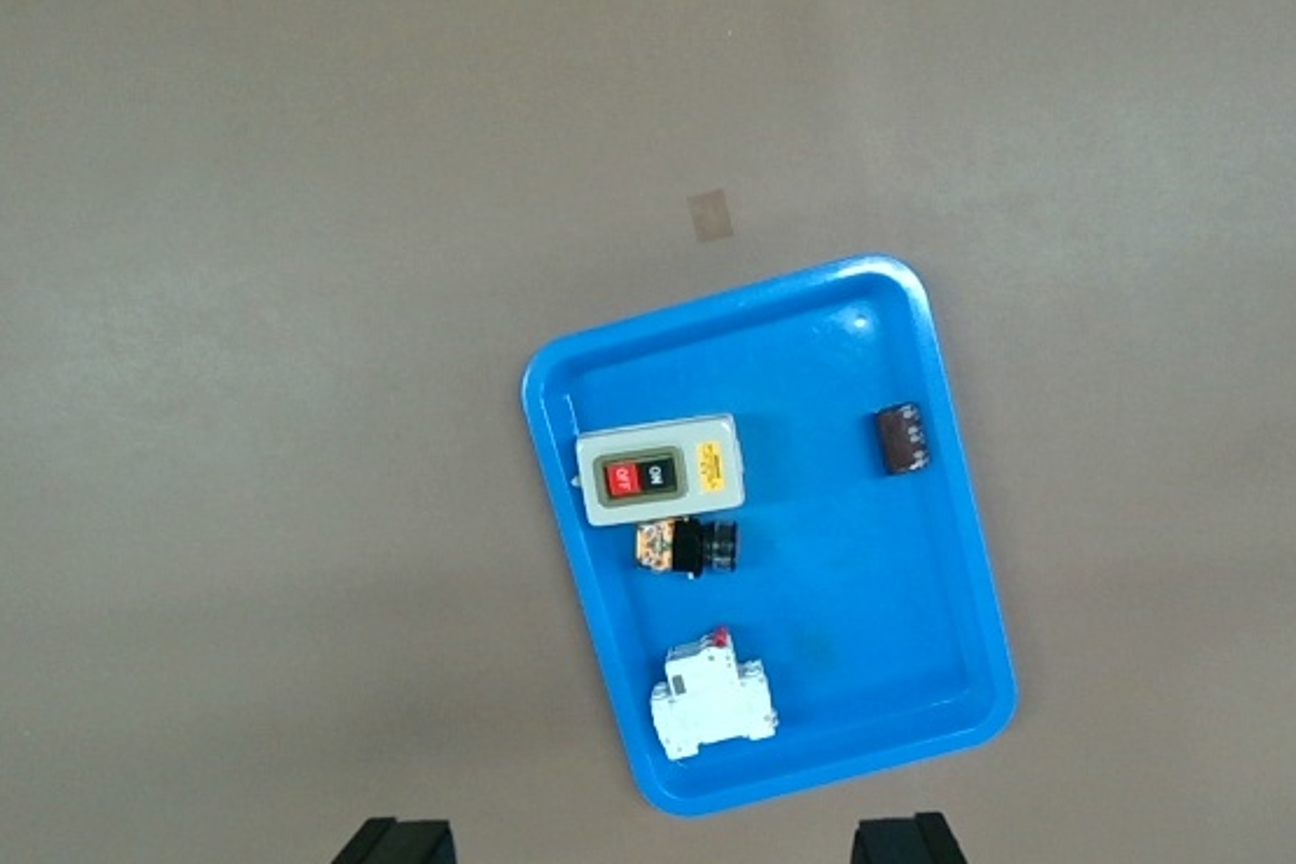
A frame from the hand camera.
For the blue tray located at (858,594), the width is 26.3 centimeters.
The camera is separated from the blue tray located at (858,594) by 62.4 centimeters.
